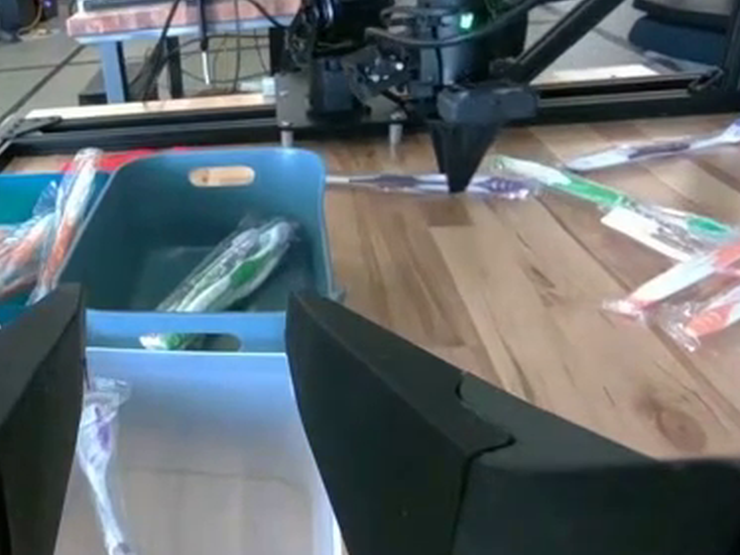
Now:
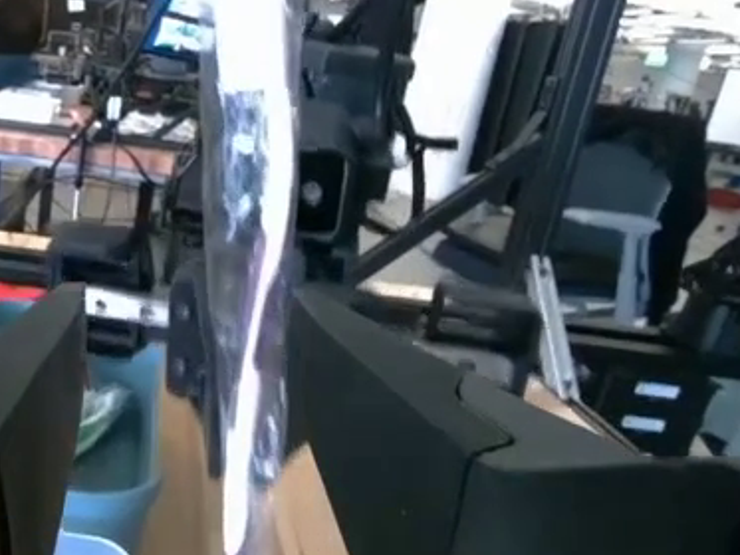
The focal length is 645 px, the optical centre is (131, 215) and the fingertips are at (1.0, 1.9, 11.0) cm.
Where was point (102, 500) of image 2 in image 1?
[282, 316]
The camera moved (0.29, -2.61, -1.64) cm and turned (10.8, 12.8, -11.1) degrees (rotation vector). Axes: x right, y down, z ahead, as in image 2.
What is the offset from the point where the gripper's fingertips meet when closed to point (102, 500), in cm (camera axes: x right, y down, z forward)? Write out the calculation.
Same point in image 1: (282, 316)
Lens distortion: small
Corrected for the turn = (282, 316) rotated by (-10.8, -12.8, 11.1) degrees = (105, 456)
Disparity in y = 456 − 500 = -44 px
Pixels from centre = 456 − 215 = 241 px
Depth = (focal length × move down − pixels from centre × move ahead) ÷ disparity = (645 × (-2.61) − 241 × (-1.64)) ÷ (-44) = (-1683.45 − (-395.24)) ÷ (-44) = -1288.21 ÷ (-44) = 29.3 cm
Right of the camera = (x − centre x) × depth ÷ focal length = (102 − 131) × 29.3 ÷ 645 = -1.3 cm
Down from the camera = (y − centre y) × depth ÷ focal length = (500 − 215) × 29.3 ÷ 645 = 12.9 cm
From the fingertips = (right, down, depth) − fingertips = (-1.3, 12.9, 29.3) − (1.0, 1.9, 11.0) = (-2.3, 11.0, 18.3) cm
Between the fingers? no
